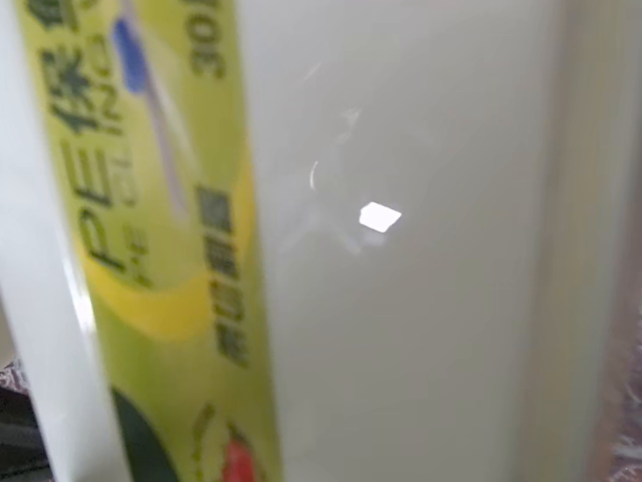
The estimated depth of point x=28, y=452 from the camera is 0.17 meters.
Point x=197, y=48 has a depth from the camera of 0.05 meters.
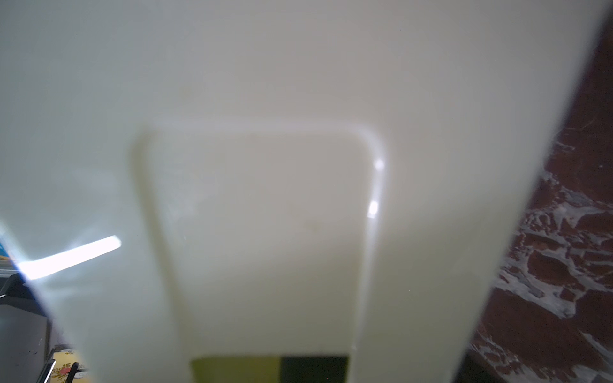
The estimated depth of point x=484, y=361 from the camera is 0.20 meters.
Point x=536, y=352 has a depth from the camera of 0.17 meters.
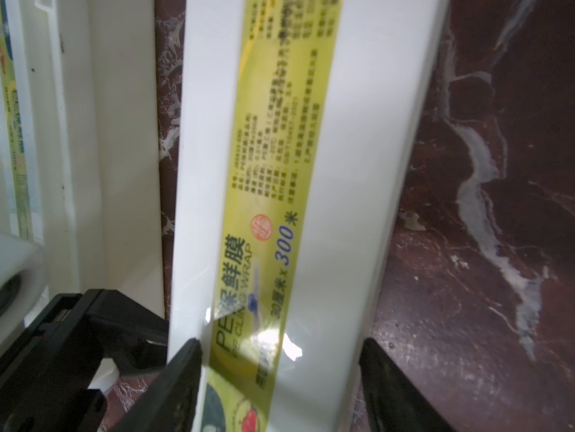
The estimated depth of point x=308, y=380 from the camera is 0.08 meters.
Point x=552, y=127 has a depth from the camera of 0.11 meters.
